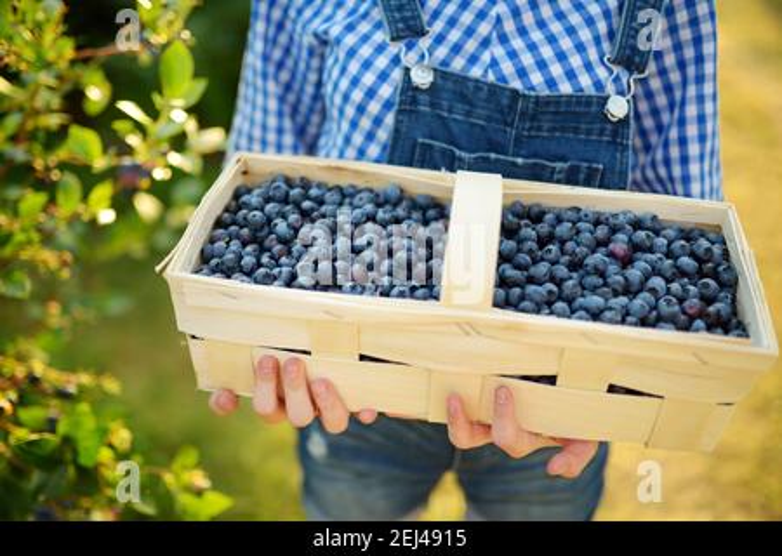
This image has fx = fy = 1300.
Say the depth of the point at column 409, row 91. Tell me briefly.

The point at column 409, row 91 sits about 939 mm away.

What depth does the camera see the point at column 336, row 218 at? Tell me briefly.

897 mm, roughly.

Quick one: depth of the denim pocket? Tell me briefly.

Depth: 943 mm.

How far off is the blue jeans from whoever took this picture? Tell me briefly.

About 1077 mm from the camera.

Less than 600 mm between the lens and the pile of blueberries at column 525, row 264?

Nope

